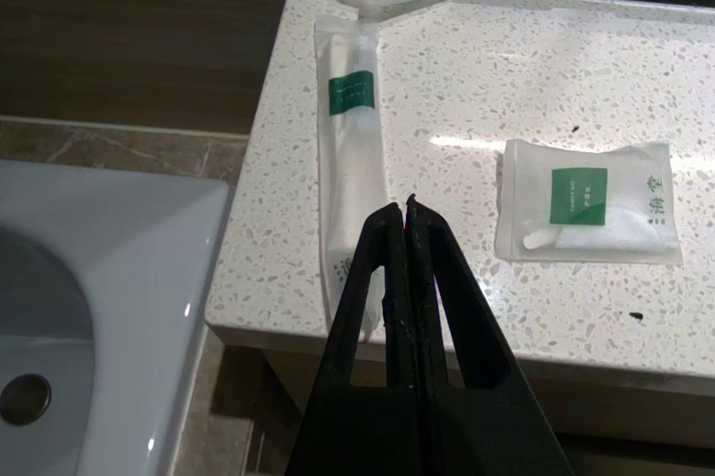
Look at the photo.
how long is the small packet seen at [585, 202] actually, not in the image 8.6 cm
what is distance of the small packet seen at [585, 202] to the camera 26.4 cm
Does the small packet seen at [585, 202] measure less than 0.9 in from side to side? No
